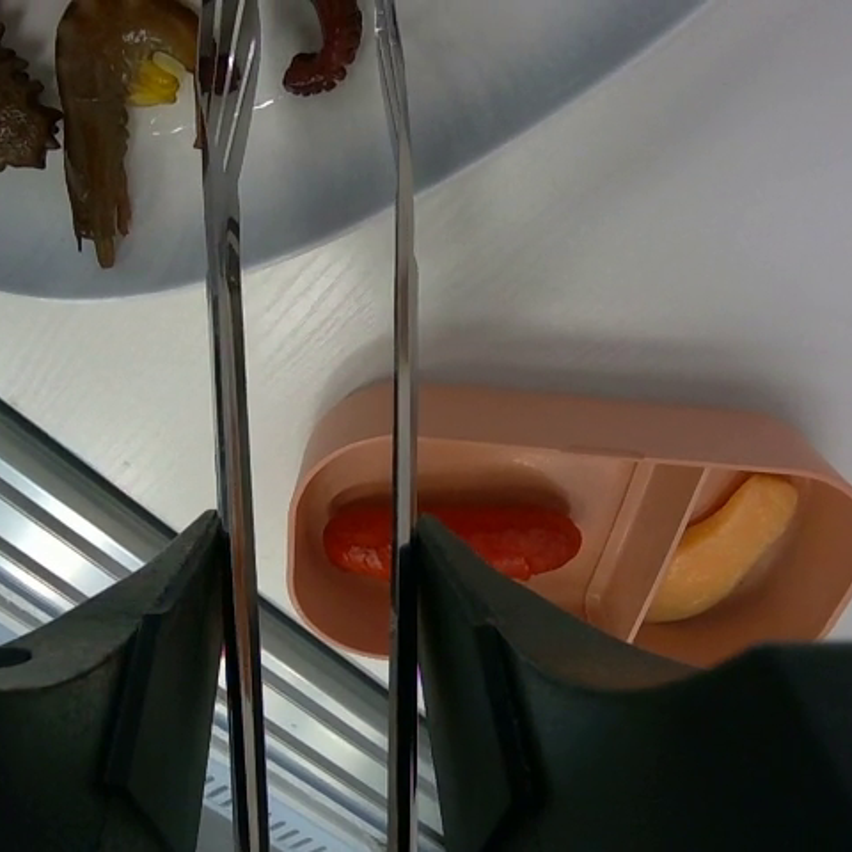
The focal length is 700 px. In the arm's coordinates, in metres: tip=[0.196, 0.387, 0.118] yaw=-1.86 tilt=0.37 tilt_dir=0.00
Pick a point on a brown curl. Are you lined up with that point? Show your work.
Brown curl: at (327, 45)
Spot straight below the gripper: (353, 337)
Error right in the image ≈ -0.007 m
Error up in the image ≈ 0.090 m
Image right, in the arm's axes = (cos(yaw), sin(yaw)) = (cos(-1.86), sin(-1.86)) = (-0.285, -0.958)
Image up, in the arm's axes = (-sin(yaw), cos(yaw)) = (0.958, -0.285)
Move = error right × image right + error up × image up = -0.007 × (-0.285, -0.958) + 0.090 × (0.958, -0.285) = (0.088, -0.019) m
New position = tip + move = (0.196, 0.387) + (0.088, -0.019) = (0.284, 0.368) m
Distance to move = √(0.088² + (-0.019)²) = 0.090 m
Lined up (within 0.02 m)? 0.090 ≥ 0.02, so no
